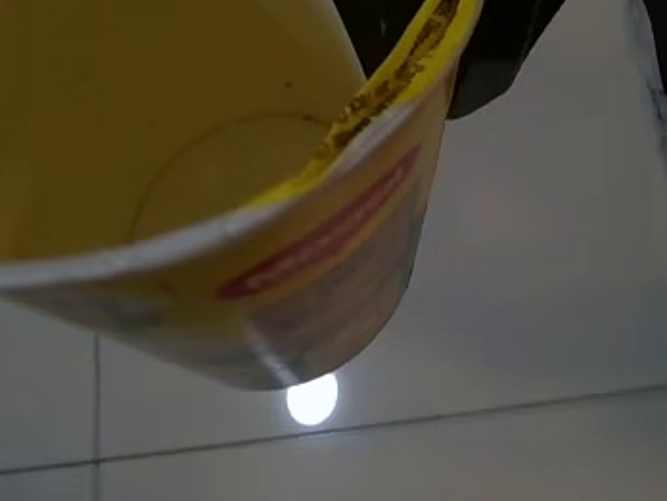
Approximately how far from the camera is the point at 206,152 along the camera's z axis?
143mm

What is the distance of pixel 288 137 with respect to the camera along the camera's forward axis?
0.472 ft

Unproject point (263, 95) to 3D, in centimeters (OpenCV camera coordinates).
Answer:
(-1.3, -2.9, 14.2)

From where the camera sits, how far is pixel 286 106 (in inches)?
5.69

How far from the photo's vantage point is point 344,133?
57mm

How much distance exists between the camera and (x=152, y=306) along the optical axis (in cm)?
6.6

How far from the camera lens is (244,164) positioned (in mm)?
142

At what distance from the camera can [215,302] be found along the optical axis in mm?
67

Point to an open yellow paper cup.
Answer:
[35,75]

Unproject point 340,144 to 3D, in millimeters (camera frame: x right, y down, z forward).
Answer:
(1, -8, 57)

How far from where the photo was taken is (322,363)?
110 mm
